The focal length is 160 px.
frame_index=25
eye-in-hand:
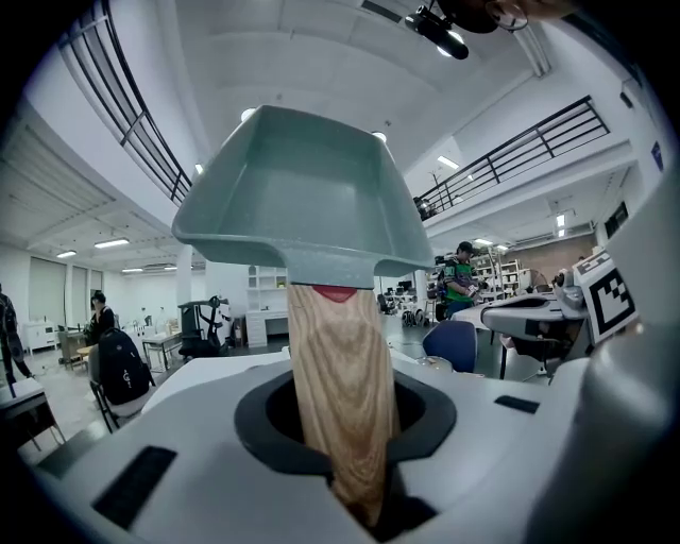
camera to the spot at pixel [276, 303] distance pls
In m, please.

3.68 metres, roughly.

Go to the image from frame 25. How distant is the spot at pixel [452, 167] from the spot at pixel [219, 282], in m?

Around 8.42 metres, point to point.

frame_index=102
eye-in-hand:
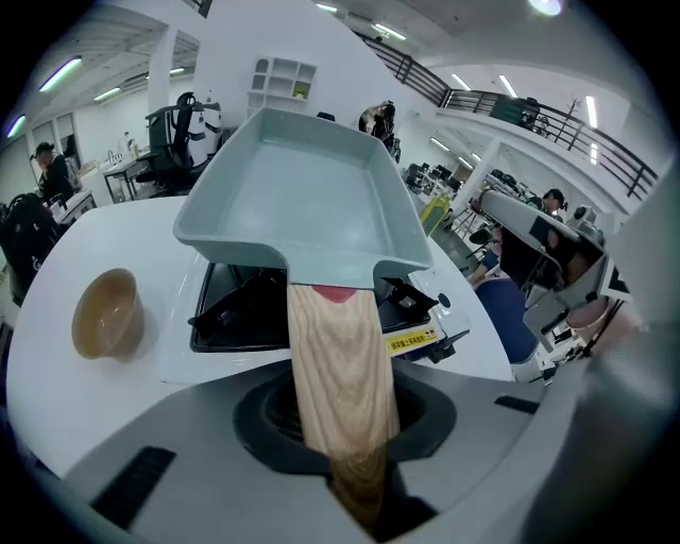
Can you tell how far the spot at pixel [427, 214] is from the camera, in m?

I'd say 0.41 metres.

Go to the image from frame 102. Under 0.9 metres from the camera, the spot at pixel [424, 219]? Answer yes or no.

Yes.

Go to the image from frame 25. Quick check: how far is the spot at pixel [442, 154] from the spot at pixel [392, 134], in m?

It's about 2.03 metres.

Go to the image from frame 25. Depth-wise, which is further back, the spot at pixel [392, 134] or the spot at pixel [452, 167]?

The spot at pixel [452, 167] is the more distant one.

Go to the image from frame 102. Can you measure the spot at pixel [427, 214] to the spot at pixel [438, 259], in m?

I get 0.14 metres.

